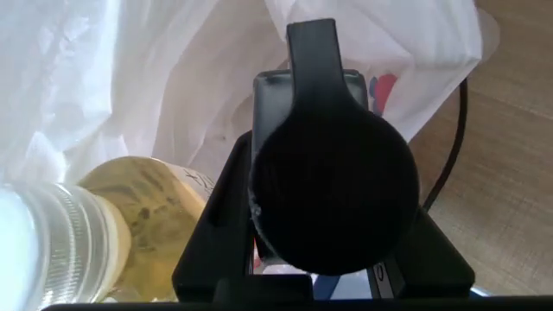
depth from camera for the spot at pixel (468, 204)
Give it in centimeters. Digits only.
20.0

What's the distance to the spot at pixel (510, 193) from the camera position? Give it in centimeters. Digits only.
19.6

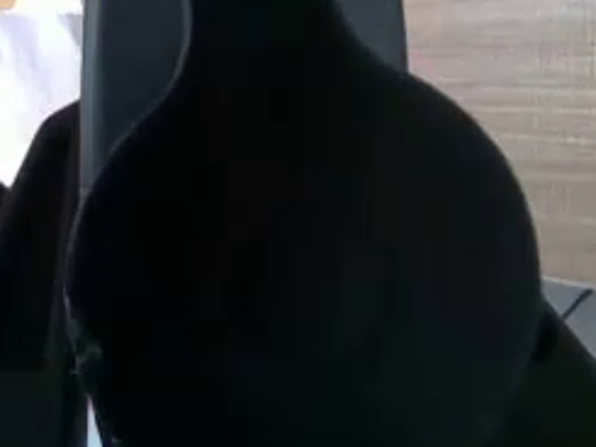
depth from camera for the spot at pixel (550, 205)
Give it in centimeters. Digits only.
38.7

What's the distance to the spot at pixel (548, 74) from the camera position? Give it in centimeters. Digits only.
38.4

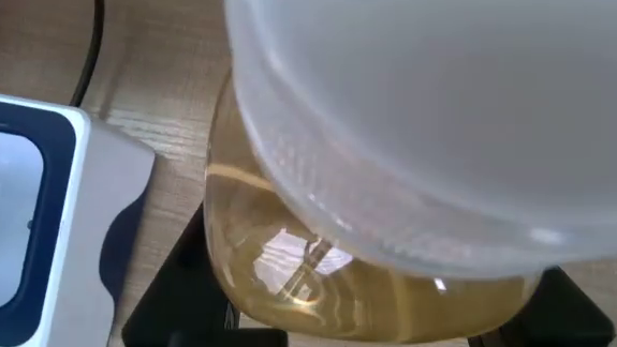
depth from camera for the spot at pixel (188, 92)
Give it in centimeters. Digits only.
21.3

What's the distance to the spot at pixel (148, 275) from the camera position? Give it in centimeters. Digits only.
18.3

